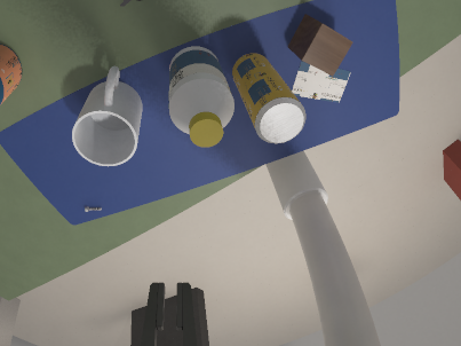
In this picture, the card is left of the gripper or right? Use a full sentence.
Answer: From the hand's current position, the card is to the right.
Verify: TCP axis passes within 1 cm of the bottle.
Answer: No.
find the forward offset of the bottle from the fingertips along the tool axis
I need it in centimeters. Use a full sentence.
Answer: Along the gripper's pointing direction, the bottle lies ahead of the fingertips by 19.5 cm.
